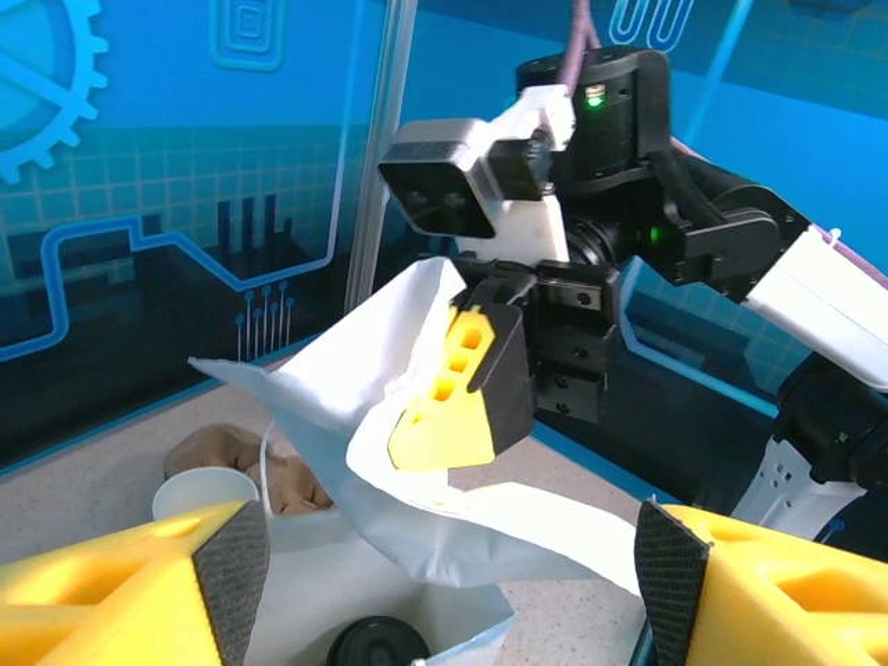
fingertip-to-takeout coffee distance	426 mm
